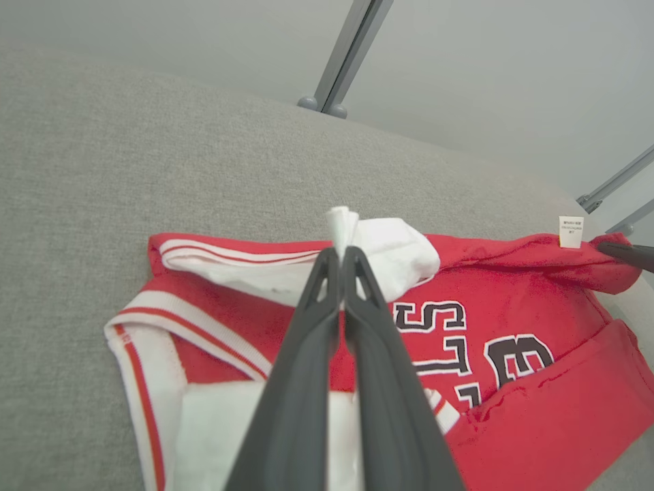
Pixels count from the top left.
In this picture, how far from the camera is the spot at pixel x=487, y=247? Roughly 28.5 cm.
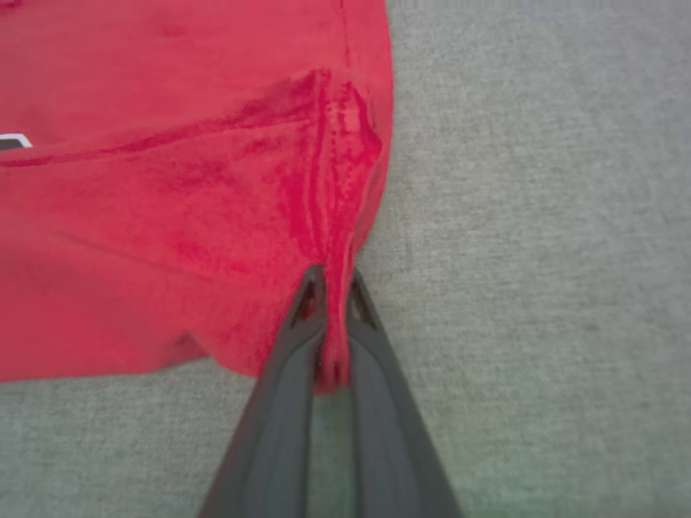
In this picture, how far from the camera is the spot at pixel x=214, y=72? Roughly 13.3 cm.
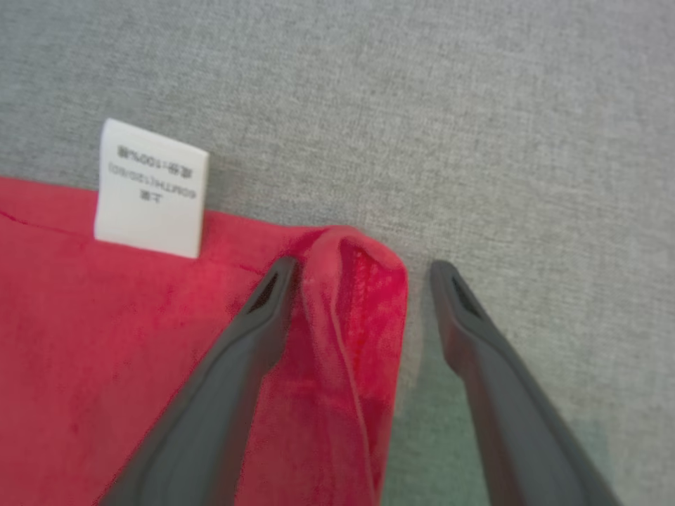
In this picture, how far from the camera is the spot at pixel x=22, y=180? Roughly 10.2 cm.
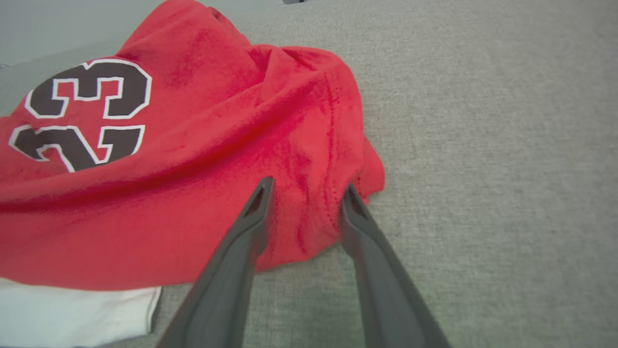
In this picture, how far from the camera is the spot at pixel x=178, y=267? Roughly 11.4 cm.
